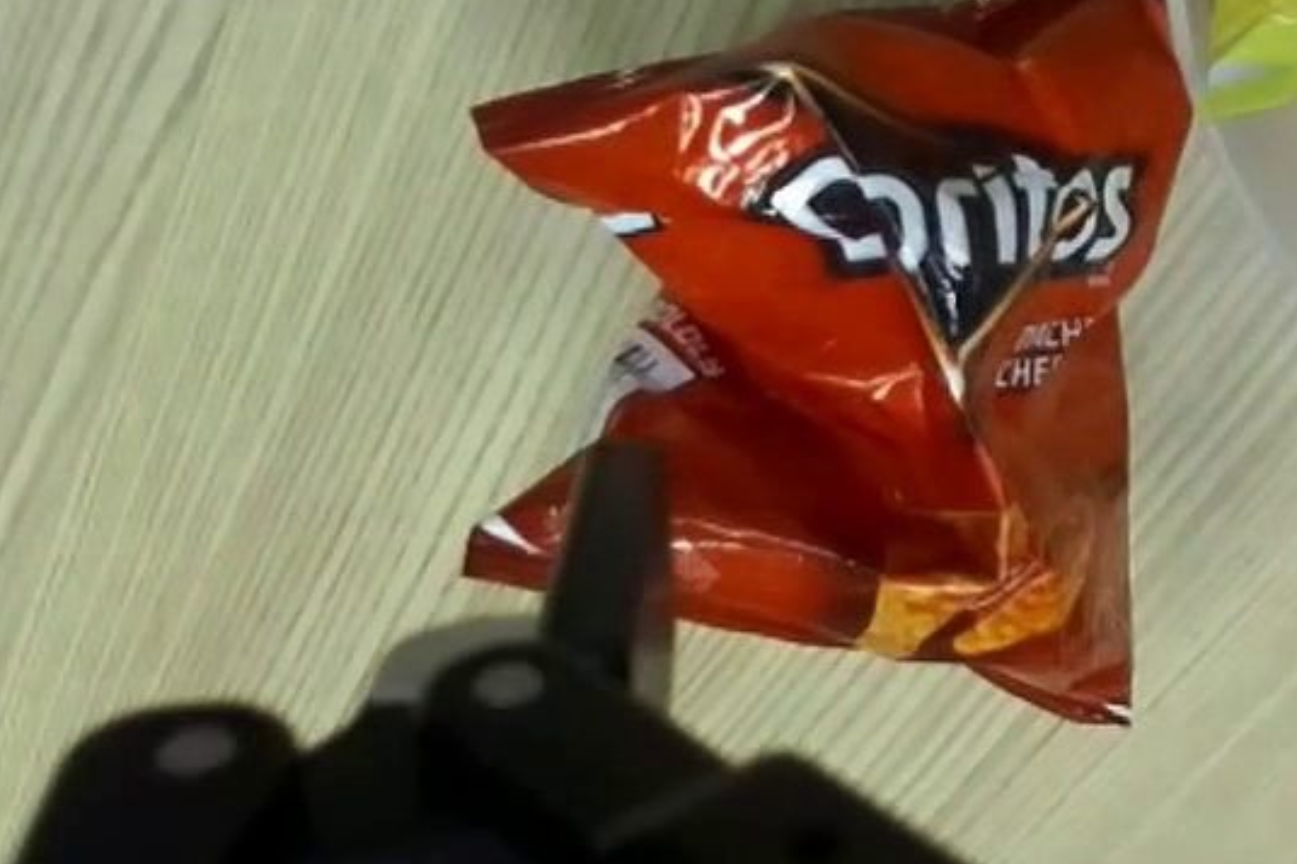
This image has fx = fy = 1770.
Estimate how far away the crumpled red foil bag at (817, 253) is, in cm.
28.1
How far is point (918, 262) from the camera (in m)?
0.27
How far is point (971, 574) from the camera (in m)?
0.28
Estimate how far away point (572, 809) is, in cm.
10.2
